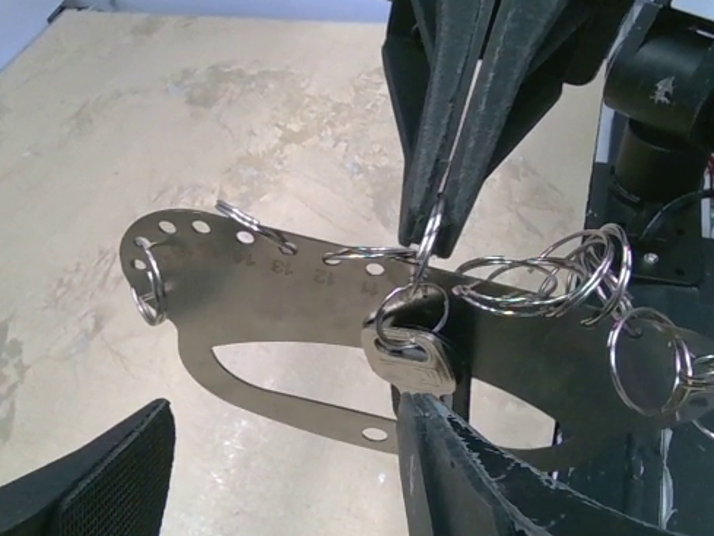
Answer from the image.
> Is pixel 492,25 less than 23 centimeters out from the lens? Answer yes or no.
Yes.
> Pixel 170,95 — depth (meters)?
0.70 meters.
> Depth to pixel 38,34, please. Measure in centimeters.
87 centimeters.
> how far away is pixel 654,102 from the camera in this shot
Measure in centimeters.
42 centimeters.
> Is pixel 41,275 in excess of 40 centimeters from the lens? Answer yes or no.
Yes.
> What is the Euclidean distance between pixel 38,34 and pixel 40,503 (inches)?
38 inches.
